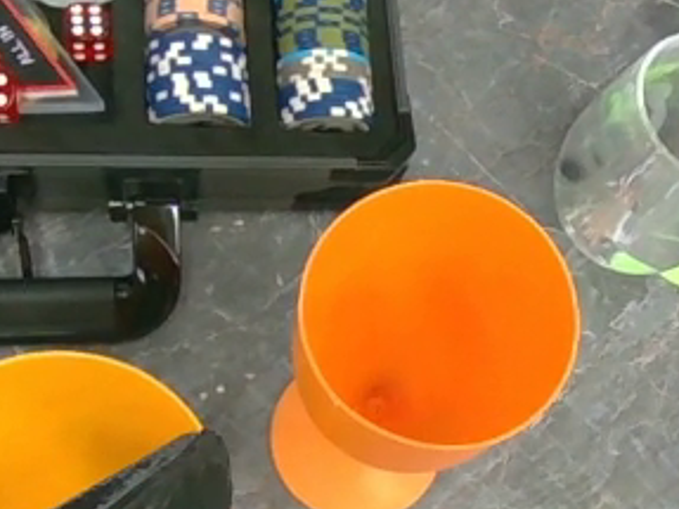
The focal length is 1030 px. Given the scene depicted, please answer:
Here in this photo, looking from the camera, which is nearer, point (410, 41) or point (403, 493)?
point (403, 493)

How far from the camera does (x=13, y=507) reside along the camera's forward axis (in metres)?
0.317

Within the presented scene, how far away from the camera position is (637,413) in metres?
0.470

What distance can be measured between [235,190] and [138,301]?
2.36 inches

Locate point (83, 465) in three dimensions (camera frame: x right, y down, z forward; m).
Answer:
(-0.074, 0.063, 0.320)

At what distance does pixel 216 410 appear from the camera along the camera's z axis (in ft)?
1.463

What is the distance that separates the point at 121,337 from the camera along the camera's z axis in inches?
17.27

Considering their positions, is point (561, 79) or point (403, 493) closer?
point (403, 493)

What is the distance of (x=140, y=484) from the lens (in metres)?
0.127

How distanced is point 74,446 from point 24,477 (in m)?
0.017

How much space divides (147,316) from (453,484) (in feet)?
0.481

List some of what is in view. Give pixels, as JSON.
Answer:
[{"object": "yellow glass", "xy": [3, 462]}, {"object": "orange glass", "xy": [438, 318]}]

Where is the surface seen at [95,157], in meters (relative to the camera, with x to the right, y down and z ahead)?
(-0.090, -0.036, 0.424)

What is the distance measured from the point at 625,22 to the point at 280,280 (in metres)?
0.247

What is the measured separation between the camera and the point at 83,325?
1.421 ft

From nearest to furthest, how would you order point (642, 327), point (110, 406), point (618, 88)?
point (110, 406), point (618, 88), point (642, 327)

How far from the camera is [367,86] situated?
0.447 meters

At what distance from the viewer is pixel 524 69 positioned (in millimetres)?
535
